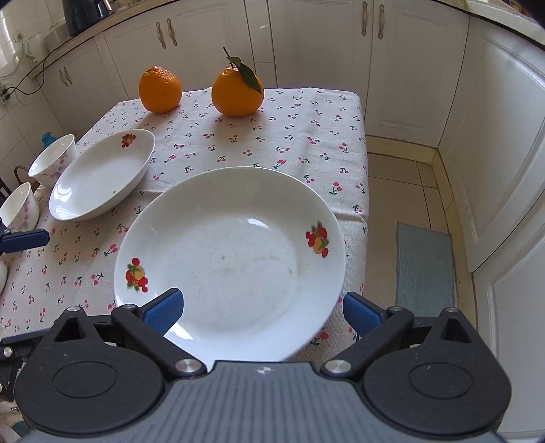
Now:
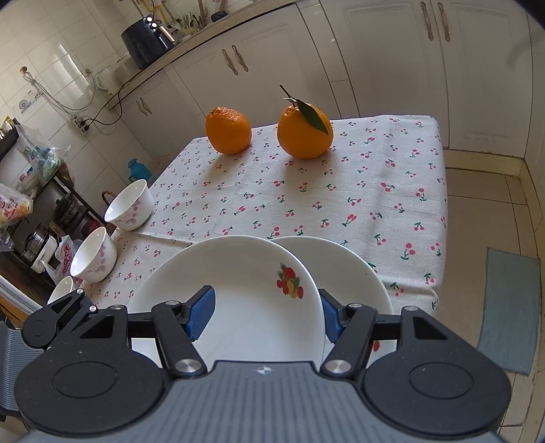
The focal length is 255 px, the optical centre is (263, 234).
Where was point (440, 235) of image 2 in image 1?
[363, 179]
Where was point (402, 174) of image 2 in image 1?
[326, 132]
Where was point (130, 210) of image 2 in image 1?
[56, 163]
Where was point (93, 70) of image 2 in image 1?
[25, 36]
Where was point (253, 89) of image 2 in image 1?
[178, 64]
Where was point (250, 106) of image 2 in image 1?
hidden
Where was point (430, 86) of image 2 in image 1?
[353, 75]
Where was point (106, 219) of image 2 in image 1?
[30, 175]
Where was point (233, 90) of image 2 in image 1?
[157, 63]
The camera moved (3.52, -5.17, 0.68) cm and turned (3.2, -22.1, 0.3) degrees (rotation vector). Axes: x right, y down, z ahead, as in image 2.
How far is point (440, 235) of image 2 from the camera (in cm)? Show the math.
Match in image 1: (363, 179)
Lens distortion: too large to triangulate
Depth: about 20.2 cm
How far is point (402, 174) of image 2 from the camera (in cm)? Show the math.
Match in image 1: (326, 132)
Lens distortion: too large to triangulate
Depth: about 26.6 cm
